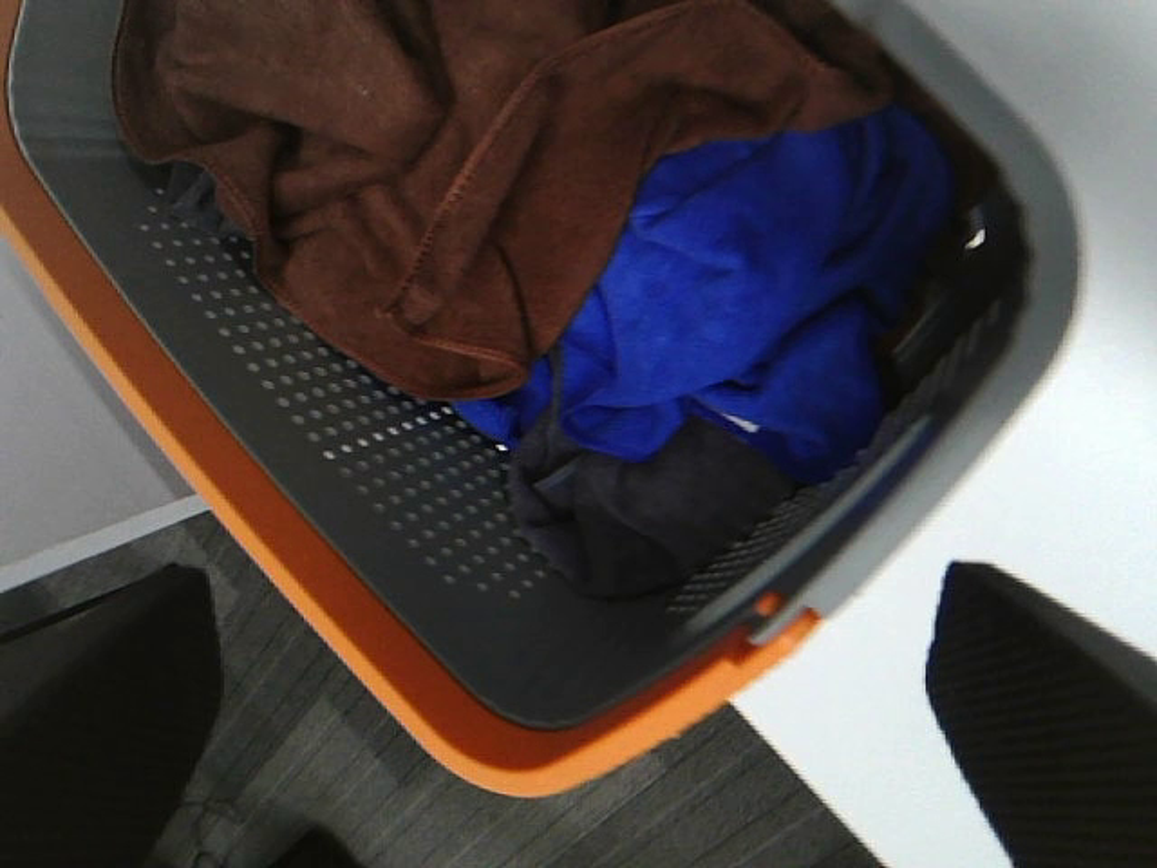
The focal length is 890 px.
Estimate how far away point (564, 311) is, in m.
0.366
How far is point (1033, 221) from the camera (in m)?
0.189
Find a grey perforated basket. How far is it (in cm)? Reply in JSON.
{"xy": [326, 452], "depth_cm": 38.2}
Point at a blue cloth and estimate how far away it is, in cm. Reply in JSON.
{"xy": [760, 308], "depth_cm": 33.1}
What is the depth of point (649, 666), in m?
0.296
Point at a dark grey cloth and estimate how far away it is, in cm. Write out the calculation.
Position in the image: (651, 514)
Edges: (555, 561), (698, 418)
Size in the image = √((698 - 555)² + (561 - 418)²) = 202 px
Actual size ≈ 8.9 cm
Depth = focal length × actual size / size in the image = 890 × 8.9 / 202 = 39.2 cm
